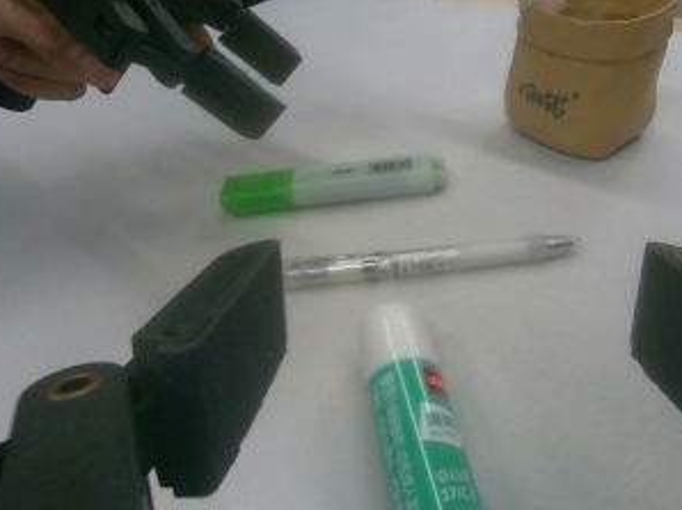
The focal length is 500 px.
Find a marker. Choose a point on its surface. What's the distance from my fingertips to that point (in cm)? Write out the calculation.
Where the fingertips would meet: at (452, 264), depth ≈ 11.2 cm
Marker: at (291, 188), depth ≈ 26.4 cm
Forward = object depth − fingertip depth = 26.4 − 11.2 = 15.2 cm
Right of the fingertips ≈ -7.3 cm
Down from the fingertips ≈ -3.1 cm
Total distance = √(forward² + right² + down²) = √(15.2² + (-7.3)² + (-3.1)²) = 17.1 cm
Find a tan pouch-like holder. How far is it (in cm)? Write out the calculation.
Position in the image: (580, 85)
Edges: (516, 49), (655, 79)
Apparent size = √((655 − 516)² + (79 − 49)²) = 142 px
Actual size ≈ 7.4 cm
Depth = focal length × actual size ÷ apparent size = 500 × 7.4 ÷ 142 = 26.1 cm
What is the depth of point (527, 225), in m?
0.246
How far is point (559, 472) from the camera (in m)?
0.155
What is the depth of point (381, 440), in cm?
14.7
